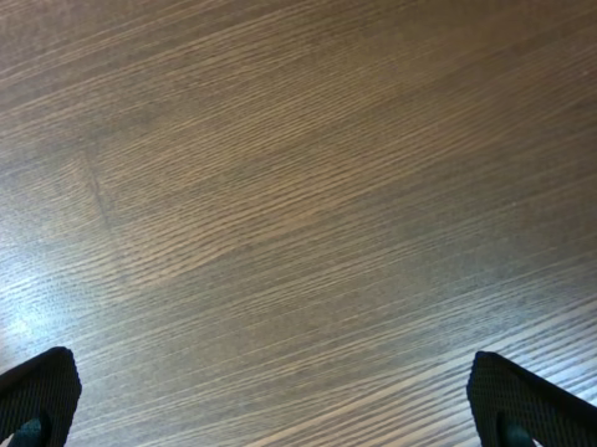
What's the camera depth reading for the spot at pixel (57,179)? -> 10.2 inches.
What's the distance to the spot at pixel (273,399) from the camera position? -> 10.2 inches.
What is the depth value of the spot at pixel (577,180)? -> 10.8 inches.
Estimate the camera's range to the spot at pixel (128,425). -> 10.0 inches.
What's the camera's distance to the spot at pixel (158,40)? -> 10.4 inches.
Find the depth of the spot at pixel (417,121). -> 10.6 inches.
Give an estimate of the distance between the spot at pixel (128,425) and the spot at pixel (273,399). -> 3.8 inches.
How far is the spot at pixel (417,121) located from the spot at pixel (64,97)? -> 9.3 inches.
